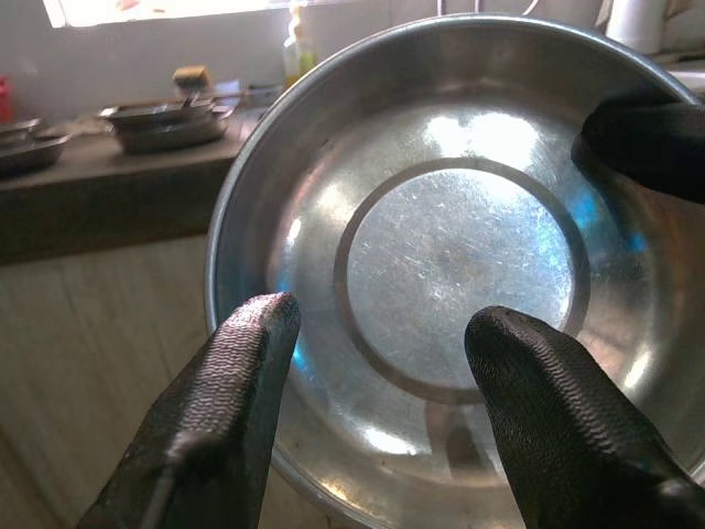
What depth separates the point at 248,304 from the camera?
0.090 meters

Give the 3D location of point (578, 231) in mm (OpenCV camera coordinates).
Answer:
(73, -11, 144)

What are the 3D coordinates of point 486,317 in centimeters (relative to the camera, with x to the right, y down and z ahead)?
(2.8, 1.1, 9.5)

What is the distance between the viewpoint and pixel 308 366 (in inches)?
5.69

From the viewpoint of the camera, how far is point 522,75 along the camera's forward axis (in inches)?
5.51

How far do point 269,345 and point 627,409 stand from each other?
5.4 cm

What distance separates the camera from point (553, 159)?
0.477ft

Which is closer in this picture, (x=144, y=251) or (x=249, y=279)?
(x=249, y=279)

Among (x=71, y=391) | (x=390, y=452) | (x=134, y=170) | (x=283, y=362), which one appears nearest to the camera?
(x=283, y=362)

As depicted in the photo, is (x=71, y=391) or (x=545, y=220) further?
(x=71, y=391)

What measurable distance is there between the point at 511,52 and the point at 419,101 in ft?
0.106

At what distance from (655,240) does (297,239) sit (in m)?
0.112

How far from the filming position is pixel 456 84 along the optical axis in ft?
0.482

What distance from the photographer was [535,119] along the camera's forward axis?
146mm

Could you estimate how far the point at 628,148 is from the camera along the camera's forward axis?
123 mm

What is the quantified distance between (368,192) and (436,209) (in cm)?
2.5

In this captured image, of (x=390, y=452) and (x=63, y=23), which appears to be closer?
(x=390, y=452)

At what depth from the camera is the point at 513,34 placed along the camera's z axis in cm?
13.1

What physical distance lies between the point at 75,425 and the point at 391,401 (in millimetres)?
709

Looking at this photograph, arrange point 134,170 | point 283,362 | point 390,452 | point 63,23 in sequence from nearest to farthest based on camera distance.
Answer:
point 283,362 → point 390,452 → point 134,170 → point 63,23

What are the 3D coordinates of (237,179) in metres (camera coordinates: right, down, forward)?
(-0.035, -0.026, 0.135)

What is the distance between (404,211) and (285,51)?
0.912 meters

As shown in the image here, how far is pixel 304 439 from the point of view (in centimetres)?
13.3
